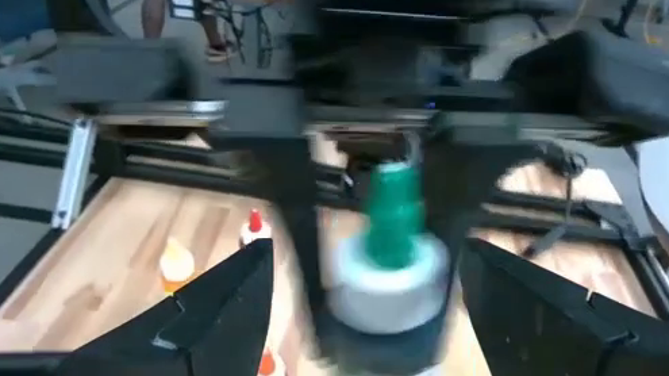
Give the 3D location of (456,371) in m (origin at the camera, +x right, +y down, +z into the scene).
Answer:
(0.123, 0.185, 0.442)

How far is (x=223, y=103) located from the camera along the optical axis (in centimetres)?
12.2

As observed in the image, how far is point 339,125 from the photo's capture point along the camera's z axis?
0.142 m

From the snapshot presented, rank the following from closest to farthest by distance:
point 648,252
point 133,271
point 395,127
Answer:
point 395,127 < point 133,271 < point 648,252

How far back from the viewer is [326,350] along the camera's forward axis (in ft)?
0.418

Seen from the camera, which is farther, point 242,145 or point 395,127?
point 395,127

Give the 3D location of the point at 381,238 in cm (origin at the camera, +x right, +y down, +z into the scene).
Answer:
(1.1, 1.2, 10.5)

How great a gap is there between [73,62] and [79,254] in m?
0.489

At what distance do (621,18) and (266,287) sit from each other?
5.060 meters

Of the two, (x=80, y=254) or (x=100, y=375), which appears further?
(x=80, y=254)

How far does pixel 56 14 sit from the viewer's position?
489 mm

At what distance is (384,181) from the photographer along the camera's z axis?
4.01 inches

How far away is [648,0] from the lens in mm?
3867

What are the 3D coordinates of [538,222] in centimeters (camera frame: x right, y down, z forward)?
(28.1, 4.7, 60.0)

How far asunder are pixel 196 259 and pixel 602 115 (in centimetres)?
48.8

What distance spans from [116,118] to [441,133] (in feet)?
0.304

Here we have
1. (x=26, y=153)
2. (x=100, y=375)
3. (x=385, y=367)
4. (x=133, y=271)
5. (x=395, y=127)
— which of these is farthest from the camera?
(x=26, y=153)

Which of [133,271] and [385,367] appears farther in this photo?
[133,271]

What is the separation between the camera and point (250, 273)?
84 mm

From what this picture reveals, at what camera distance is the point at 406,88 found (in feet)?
0.414

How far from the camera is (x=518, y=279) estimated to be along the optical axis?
8.0cm

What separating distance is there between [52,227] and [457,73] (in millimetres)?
579

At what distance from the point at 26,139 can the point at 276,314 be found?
0.499 m
